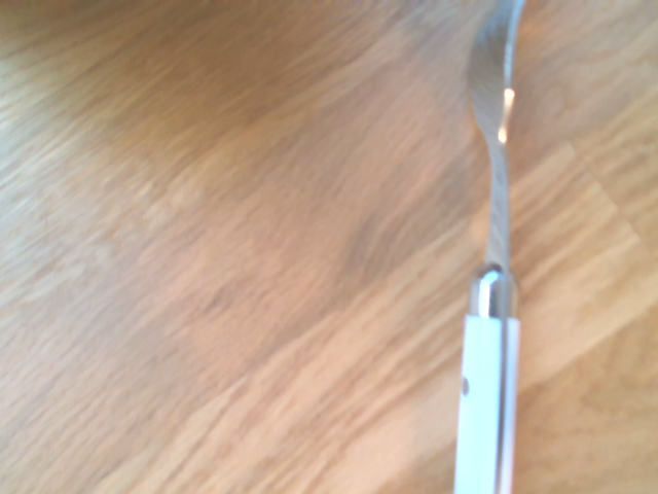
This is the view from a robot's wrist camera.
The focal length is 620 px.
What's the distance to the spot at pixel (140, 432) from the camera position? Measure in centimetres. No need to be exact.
17

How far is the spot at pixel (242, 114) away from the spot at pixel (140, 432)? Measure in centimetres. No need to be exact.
9

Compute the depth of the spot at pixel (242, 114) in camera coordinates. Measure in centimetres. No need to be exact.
18

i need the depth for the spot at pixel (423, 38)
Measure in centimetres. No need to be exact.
18

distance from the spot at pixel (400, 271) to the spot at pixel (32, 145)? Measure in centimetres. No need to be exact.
11

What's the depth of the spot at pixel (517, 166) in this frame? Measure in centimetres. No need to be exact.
18

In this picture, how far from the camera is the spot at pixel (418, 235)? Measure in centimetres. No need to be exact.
18

